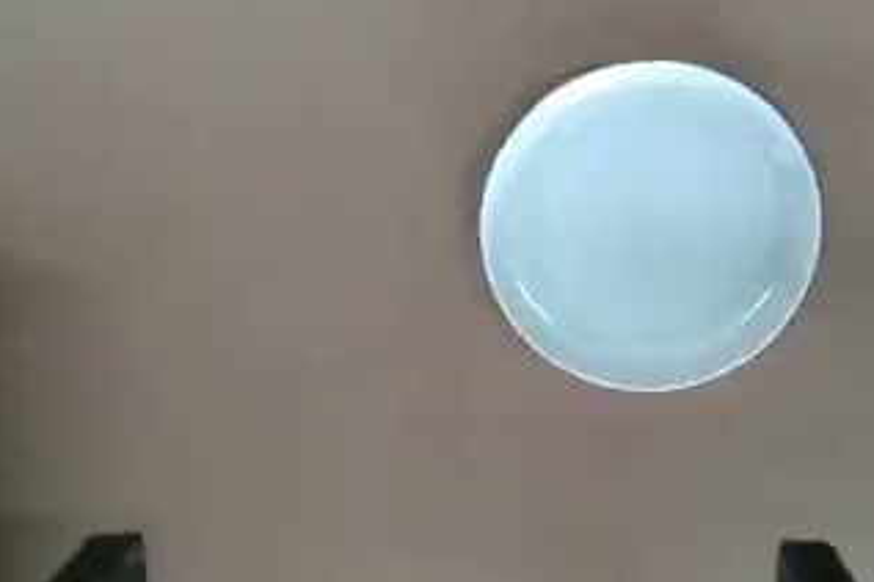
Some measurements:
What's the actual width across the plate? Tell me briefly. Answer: 18.8 cm wide.
